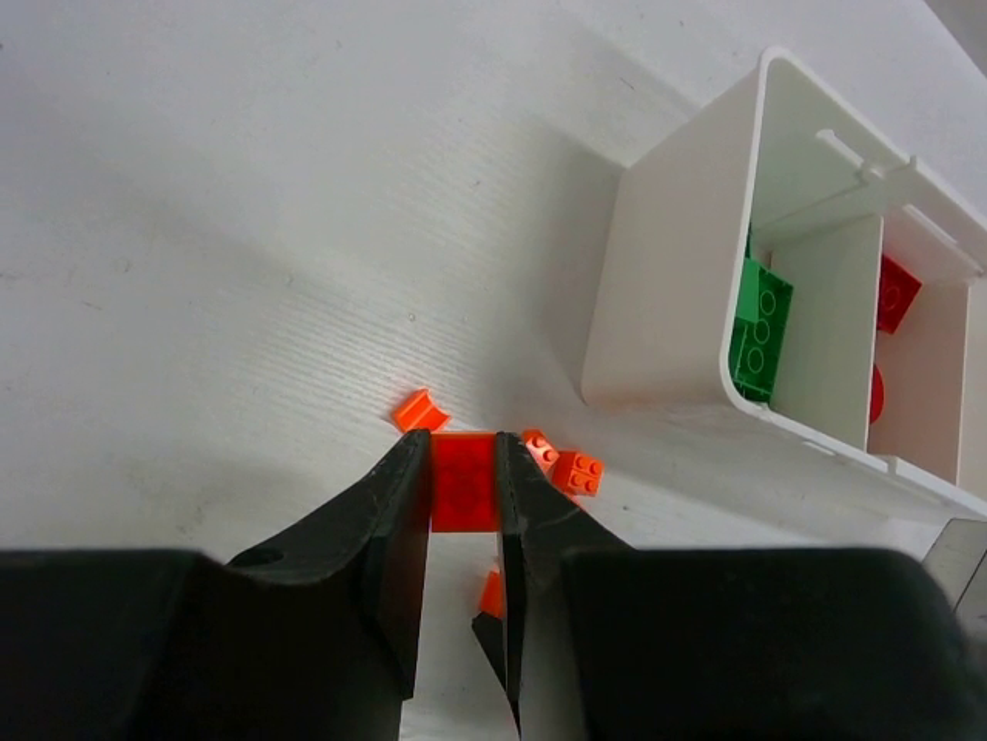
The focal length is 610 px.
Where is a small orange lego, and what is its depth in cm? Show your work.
Location: (464, 487)
Endpoints: (464, 434), (464, 531)
Apparent size = 531 - 434 = 97 px
Physical size ≈ 2.3 cm
Distance from the camera = focal length · physical size / apparent size = 610 · 2.3 / 97 = 14.5 cm
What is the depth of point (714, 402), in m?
0.198
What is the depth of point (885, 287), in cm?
32.5
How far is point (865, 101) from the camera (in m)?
0.429
